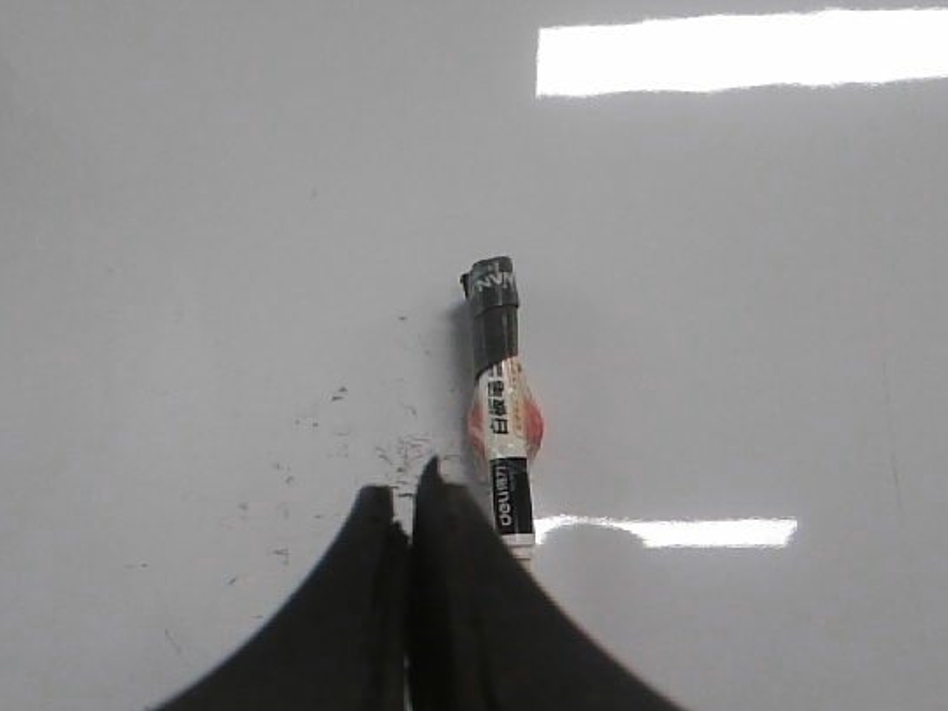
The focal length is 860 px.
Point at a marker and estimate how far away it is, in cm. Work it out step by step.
Position in the image: (501, 408)
Opposite edges: (470, 410), (538, 408)
Apparent size = √((538 - 470)² + (410 - 408)²) = 68 px
Actual size ≈ 2.7 cm
Depth = focal length × actual size / apparent size = 860 × 2.7 / 68 = 34.1 cm
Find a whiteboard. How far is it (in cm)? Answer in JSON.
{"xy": [122, 234], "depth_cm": 37.5}
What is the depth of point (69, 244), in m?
0.375
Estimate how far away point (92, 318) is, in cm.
36.6
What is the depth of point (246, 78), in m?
0.392
